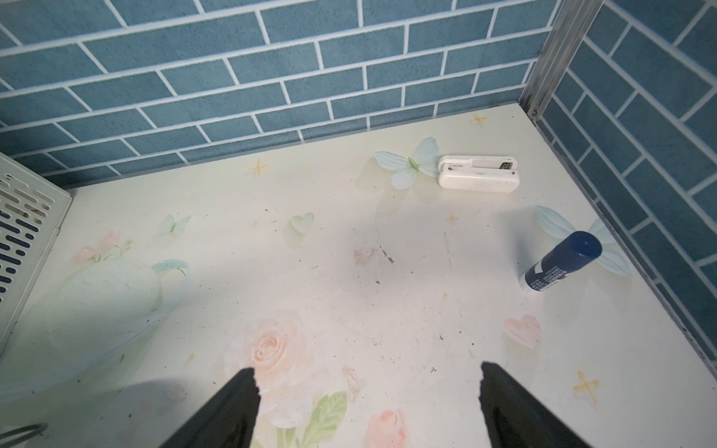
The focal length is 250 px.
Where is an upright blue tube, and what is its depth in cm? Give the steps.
Pixel: (561, 260)
Edge pixels: (522, 284), (597, 238)
Apparent size = √((597 − 522)² + (284 − 238)²) = 88 px
True size ≈ 8.8 cm
Depth = focal length × true size ÷ apparent size = 250 × 8.8 ÷ 88 = 25.0 cm
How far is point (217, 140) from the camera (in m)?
0.442
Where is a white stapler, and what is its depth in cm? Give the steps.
Pixel: (477, 174)
Edge pixels: (439, 172), (519, 174)
Apparent size = √((519 − 439)² + (174 − 172)²) = 80 px
True size ≈ 10.5 cm
Depth = focal length × true size ÷ apparent size = 250 × 10.5 ÷ 80 = 32.8 cm
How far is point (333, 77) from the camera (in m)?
0.388
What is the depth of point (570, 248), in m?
0.221
